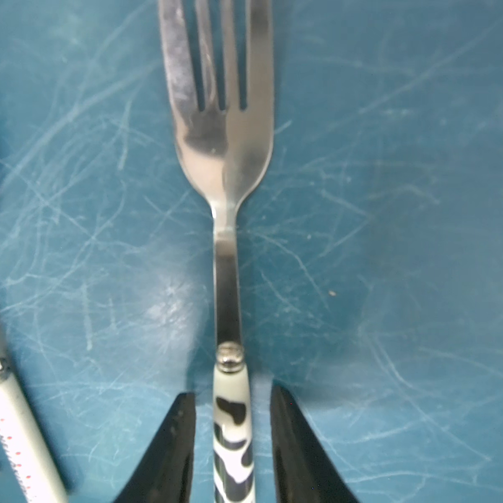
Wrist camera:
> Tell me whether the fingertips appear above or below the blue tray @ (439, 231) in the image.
Below.
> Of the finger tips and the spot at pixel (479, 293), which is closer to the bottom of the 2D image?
The finger tips.
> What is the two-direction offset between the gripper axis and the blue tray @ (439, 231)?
56 millimeters right and 57 millimeters up.
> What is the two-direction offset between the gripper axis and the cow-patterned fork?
2 millimeters left and 79 millimeters up.
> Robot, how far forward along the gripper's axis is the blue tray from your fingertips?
8 millimeters.
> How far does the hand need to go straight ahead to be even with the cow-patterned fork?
15 millimeters.
